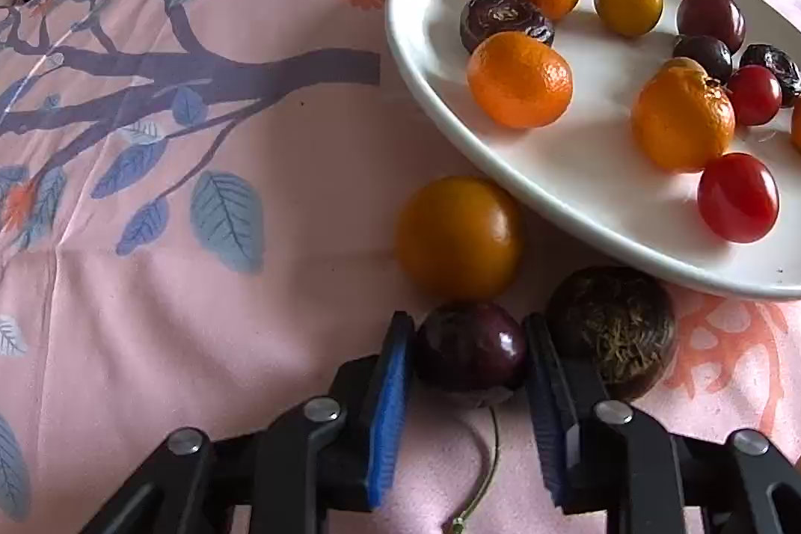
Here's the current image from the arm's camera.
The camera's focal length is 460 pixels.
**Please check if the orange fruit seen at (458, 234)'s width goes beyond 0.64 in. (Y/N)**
Y.

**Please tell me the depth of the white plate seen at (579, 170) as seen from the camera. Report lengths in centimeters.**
16.1 cm.

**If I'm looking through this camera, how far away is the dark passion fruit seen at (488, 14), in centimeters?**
18.0 cm.

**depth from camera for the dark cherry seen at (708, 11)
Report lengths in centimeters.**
19.9 cm.

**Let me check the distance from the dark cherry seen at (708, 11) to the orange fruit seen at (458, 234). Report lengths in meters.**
0.188 m.

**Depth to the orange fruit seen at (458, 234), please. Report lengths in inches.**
4.5 in.

